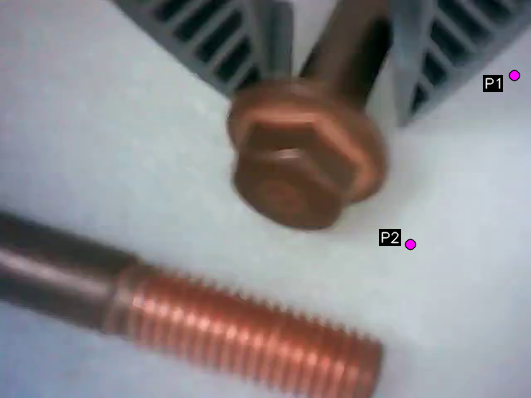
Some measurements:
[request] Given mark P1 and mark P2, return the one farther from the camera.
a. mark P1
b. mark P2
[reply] b. mark P2
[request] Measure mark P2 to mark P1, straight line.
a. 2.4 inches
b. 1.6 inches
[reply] a. 2.4 inches
